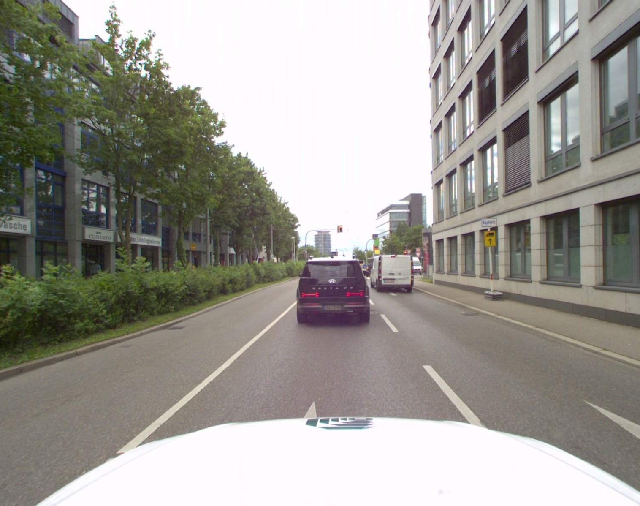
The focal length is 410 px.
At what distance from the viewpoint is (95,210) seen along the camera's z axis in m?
28.6

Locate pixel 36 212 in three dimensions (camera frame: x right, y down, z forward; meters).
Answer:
(-14.88, -2.09, 22.15)

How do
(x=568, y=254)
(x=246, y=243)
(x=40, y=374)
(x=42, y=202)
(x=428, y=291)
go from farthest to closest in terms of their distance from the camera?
(x=246, y=243), (x=42, y=202), (x=428, y=291), (x=568, y=254), (x=40, y=374)

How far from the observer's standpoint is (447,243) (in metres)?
23.3

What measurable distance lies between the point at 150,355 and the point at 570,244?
1256 cm

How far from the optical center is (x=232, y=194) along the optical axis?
44907 millimetres

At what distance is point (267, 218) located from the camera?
52689 millimetres

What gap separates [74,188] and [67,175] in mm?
791

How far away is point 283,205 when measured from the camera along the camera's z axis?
74.4 meters

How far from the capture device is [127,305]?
34.5 ft

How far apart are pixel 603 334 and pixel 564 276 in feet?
13.6

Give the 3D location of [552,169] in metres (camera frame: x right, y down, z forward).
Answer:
(7.27, -2.57, 12.58)

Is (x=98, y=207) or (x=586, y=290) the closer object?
(x=586, y=290)

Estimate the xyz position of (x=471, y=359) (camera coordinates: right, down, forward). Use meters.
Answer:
(2.39, 1.66, 6.33)

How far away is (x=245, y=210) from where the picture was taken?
144ft

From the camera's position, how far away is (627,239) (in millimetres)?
9115

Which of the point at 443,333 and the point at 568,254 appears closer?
the point at 443,333

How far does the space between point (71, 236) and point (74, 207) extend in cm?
168

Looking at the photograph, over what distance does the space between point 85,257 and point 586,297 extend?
30434 millimetres

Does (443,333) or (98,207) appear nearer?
(443,333)

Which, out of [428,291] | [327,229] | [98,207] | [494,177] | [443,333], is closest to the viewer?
[443,333]

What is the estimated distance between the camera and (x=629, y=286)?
29.2ft

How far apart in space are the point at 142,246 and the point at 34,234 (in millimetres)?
11443
